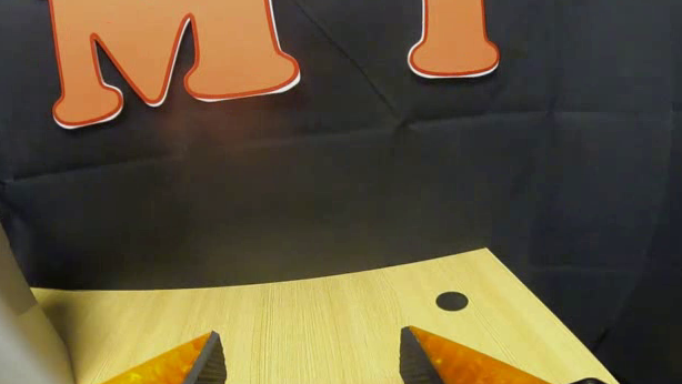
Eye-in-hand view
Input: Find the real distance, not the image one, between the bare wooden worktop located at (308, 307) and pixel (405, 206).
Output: 0.273 m
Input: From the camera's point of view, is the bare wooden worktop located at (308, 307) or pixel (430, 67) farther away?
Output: the bare wooden worktop located at (308, 307)
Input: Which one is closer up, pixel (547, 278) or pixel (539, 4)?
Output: pixel (539, 4)
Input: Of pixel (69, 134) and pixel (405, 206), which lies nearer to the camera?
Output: pixel (69, 134)
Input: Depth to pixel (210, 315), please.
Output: 0.599 m
